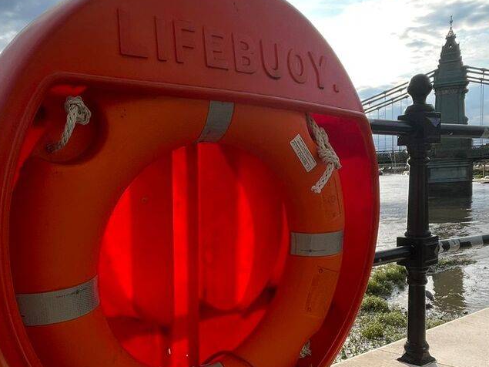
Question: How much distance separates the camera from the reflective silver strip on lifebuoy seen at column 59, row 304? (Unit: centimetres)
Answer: 110.5 centimetres

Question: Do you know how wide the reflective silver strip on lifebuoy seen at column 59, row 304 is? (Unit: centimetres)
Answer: 5.2 centimetres

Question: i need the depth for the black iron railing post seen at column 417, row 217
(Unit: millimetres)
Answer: 2080 millimetres

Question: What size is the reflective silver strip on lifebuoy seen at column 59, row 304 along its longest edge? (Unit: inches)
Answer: 5.3 inches

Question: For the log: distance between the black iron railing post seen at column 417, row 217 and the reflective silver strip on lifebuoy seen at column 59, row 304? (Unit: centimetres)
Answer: 134.2 centimetres

